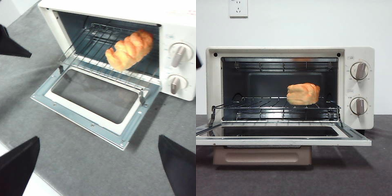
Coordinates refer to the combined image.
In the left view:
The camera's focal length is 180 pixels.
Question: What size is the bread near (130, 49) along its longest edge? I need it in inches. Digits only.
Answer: 4.1

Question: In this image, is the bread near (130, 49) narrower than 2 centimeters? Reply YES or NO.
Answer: NO

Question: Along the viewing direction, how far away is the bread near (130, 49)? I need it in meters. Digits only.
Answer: 0.374

